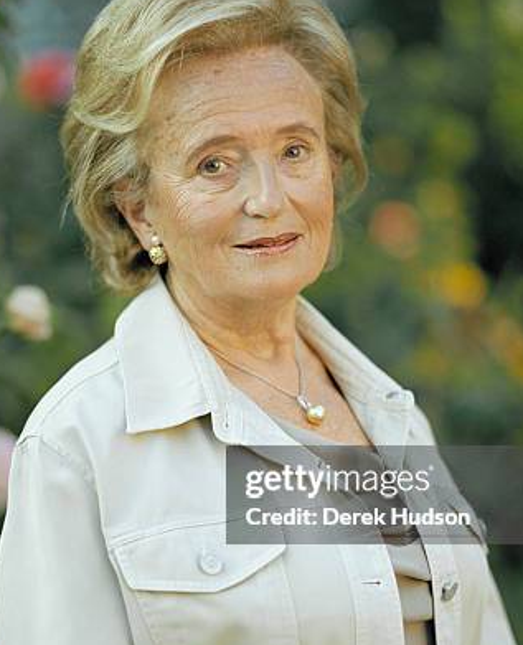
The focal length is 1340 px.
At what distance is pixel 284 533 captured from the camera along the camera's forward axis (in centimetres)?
176

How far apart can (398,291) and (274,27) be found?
2554 mm

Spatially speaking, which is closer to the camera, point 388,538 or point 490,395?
point 388,538

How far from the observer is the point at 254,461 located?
1.80 metres

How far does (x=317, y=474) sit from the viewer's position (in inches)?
72.7

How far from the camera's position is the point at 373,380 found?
6.81 ft

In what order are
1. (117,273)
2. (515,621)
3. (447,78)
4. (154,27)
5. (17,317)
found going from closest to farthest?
1. (154,27)
2. (117,273)
3. (17,317)
4. (515,621)
5. (447,78)

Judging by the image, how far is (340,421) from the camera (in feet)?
6.61

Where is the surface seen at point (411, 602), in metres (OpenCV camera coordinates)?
(0.21, 0.38, 1.84)

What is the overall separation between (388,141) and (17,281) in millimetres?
2047

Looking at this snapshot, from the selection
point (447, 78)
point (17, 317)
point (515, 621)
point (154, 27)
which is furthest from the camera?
point (447, 78)

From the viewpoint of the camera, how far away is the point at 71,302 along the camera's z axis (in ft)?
13.5

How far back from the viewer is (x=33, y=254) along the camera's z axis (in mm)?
4056

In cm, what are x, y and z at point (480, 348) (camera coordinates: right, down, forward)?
(72, 9, 444)

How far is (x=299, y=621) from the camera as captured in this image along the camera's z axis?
170 centimetres

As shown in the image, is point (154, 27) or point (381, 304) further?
point (381, 304)

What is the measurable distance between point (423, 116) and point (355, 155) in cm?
327

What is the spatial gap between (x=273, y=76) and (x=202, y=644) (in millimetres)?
754

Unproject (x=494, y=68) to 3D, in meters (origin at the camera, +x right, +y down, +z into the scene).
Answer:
(0.95, -1.03, 5.47)

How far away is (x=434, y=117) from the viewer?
5.35m

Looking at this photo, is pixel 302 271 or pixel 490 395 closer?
pixel 302 271

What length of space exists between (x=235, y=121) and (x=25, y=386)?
1194mm

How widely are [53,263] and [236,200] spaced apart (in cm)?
267
